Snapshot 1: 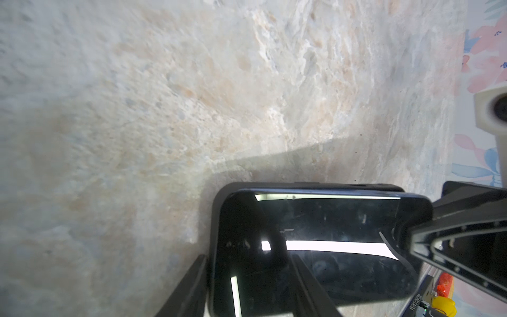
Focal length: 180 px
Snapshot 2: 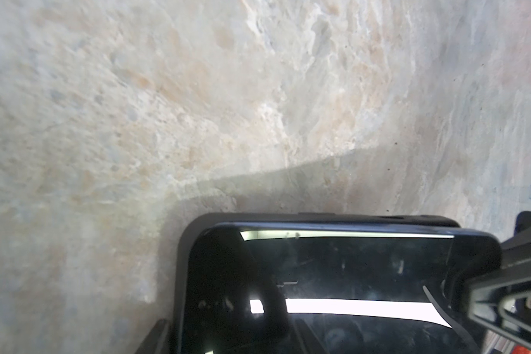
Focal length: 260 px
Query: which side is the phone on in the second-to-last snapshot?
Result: Right
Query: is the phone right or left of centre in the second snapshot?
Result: Right
